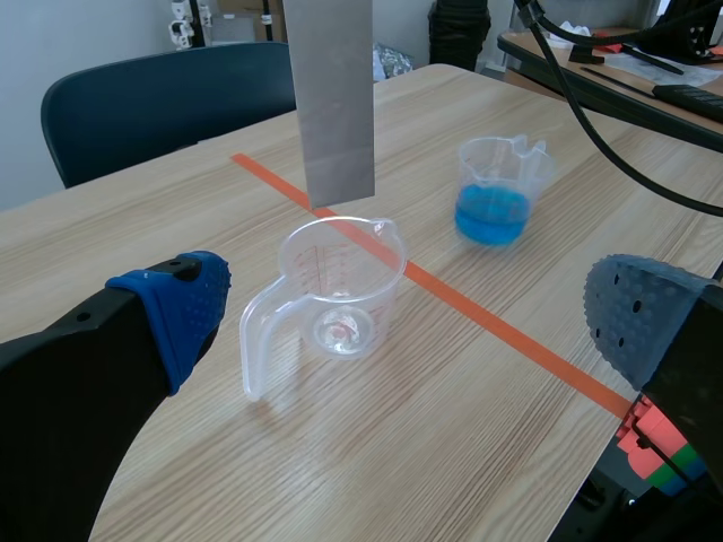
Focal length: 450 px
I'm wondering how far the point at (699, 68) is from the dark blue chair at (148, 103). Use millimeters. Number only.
1046

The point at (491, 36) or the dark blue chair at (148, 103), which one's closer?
dark blue chair at (148, 103)

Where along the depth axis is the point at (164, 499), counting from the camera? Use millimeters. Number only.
281

